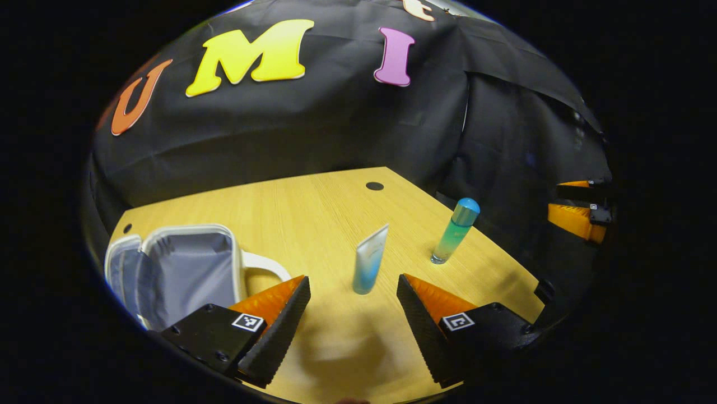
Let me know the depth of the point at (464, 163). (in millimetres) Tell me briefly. Relative to the camera, the point at (464, 163) sits at a depth of 635 millimetres.
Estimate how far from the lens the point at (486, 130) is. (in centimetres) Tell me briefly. The point at (486, 130) is at a depth of 50.0 centimetres.
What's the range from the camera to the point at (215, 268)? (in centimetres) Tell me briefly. The point at (215, 268) is at a depth of 19.8 centimetres.
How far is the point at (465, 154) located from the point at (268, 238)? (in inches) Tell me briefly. The real-world distance between the point at (465, 154) and the point at (268, 238) is approximately 30.0 inches.
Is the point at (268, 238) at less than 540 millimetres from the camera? yep
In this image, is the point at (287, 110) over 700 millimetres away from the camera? nope
